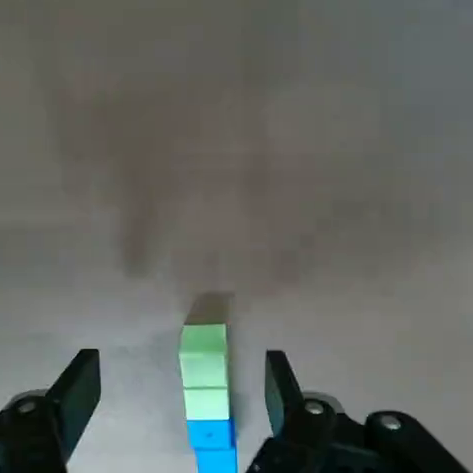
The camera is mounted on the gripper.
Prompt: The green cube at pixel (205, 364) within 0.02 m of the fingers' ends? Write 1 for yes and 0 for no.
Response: 1

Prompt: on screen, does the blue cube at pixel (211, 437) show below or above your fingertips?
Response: below

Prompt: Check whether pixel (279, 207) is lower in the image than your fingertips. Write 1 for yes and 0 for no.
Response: 0

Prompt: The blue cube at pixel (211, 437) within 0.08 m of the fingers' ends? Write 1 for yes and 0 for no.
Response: 1

